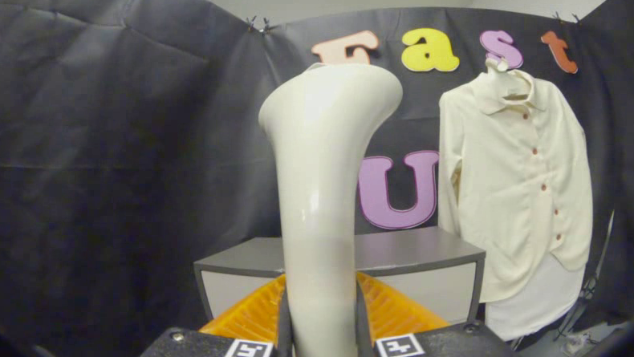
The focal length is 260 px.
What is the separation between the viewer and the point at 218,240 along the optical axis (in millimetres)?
666

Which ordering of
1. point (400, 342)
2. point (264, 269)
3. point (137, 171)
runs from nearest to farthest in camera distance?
point (400, 342), point (264, 269), point (137, 171)

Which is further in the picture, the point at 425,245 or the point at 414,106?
the point at 414,106

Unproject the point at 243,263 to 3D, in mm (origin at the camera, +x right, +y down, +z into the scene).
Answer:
(-137, 184, 457)

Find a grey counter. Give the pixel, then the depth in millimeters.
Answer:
(422, 252), 429 millimeters

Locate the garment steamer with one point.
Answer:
(323, 184)

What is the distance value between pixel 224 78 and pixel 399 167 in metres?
0.688

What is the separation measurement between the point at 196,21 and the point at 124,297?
0.934 metres

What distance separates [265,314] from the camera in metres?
0.100

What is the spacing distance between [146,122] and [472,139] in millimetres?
760

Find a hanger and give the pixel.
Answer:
[502,63]

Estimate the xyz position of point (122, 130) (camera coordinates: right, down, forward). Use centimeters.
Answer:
(-44.0, -11.4, 46.5)

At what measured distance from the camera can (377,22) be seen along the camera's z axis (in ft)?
3.009

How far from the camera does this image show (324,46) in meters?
0.935

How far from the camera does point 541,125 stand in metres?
0.468

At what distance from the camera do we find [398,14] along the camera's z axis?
90.2cm

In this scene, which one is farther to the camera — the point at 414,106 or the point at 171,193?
the point at 414,106

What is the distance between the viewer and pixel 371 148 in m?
0.902

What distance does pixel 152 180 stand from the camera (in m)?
0.536

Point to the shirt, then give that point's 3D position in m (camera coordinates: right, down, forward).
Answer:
(519, 184), at (0.456, 0.024, 0.467)

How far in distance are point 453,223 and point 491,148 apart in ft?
0.705
